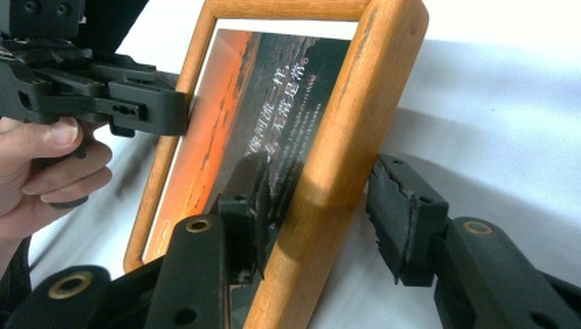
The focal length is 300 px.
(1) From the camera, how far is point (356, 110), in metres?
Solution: roughly 0.079 metres
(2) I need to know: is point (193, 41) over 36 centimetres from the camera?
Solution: no
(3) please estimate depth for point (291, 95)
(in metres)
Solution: roughly 0.097 metres
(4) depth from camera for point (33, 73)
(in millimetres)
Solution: roughly 157 millimetres
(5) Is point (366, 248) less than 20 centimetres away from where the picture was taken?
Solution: yes
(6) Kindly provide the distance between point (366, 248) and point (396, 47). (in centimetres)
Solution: roughly 7.9 centimetres
